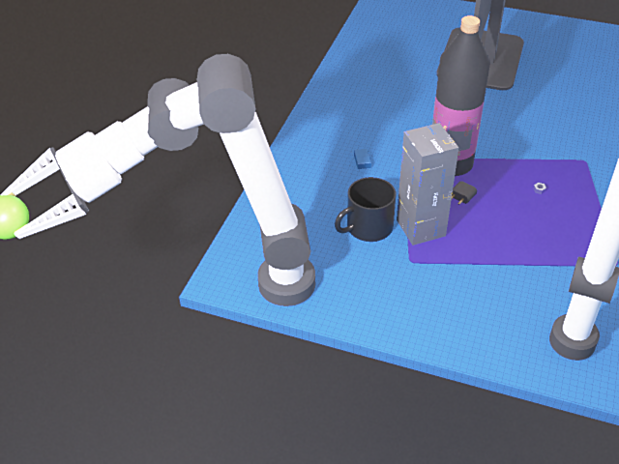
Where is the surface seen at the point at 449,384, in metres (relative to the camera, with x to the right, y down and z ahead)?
(0.377, 0.411, 2.207)

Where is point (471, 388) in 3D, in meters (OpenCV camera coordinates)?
(0.435, 0.419, 2.197)

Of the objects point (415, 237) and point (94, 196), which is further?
point (415, 237)

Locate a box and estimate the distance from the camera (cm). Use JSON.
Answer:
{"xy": [426, 183], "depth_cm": 134.7}

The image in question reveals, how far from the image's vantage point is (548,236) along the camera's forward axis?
4.781ft

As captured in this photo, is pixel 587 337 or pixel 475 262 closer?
pixel 587 337

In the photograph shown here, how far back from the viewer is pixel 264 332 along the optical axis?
92.19 inches

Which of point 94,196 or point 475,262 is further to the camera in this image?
point 475,262

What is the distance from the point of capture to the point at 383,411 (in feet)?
7.054

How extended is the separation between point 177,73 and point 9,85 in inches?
25.99

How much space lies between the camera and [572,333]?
4.100 feet

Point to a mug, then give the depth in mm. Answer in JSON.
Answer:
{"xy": [368, 218], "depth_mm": 1418}

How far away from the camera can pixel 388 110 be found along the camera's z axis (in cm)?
173.1

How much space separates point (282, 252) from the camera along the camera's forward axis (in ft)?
4.169

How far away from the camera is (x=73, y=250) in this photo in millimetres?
2581

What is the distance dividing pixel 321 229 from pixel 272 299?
0.196 m

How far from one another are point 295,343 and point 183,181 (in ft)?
2.629

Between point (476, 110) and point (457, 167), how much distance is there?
0.426 feet

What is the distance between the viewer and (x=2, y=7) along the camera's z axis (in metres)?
3.658
